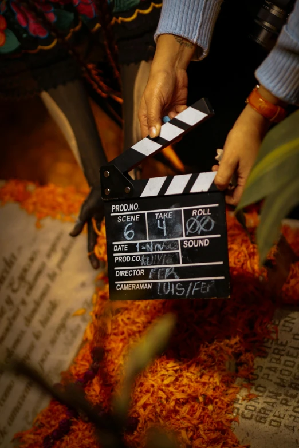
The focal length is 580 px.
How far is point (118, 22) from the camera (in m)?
0.541
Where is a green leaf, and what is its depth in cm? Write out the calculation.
Pixel: (144, 358)
Edge pixels: (115, 409), (169, 313)
Apparent span = √((169 − 115)² + (409 − 313)²) = 110 px
Actual span ≈ 10.0 cm
Distance from the camera = focal length × actual span ÷ apparent span = 580 × 10.0 ÷ 110 = 52.7 cm
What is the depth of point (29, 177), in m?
0.700
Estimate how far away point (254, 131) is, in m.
0.428
